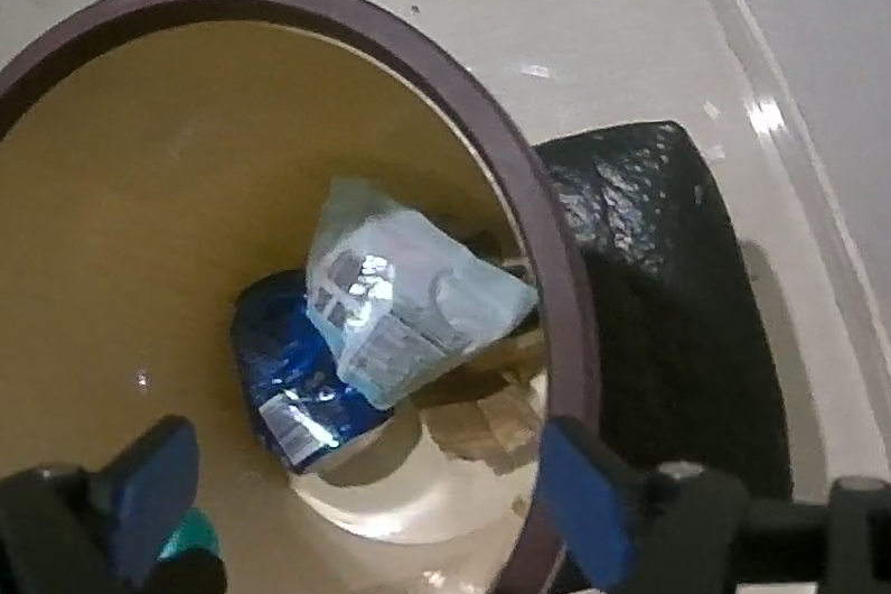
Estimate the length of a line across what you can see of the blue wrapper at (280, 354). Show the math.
Real span ≈ 10.5 cm
Edges: (242, 294), (344, 455)
Span in pixels = √((344 - 242)² + (455 - 294)²) = 191 px
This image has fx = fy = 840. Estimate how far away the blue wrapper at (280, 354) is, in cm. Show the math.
Distance = focal length · real span / span in pixels = 840 · 10.5 / 191 = 46.2 cm
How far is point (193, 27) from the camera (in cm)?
26.4
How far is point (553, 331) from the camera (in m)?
0.199
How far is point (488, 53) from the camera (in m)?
0.749
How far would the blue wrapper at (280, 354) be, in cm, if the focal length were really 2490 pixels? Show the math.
Distance = focal length · real span / span in pixels = 2490 · 10.5 / 191 = 136.9 cm
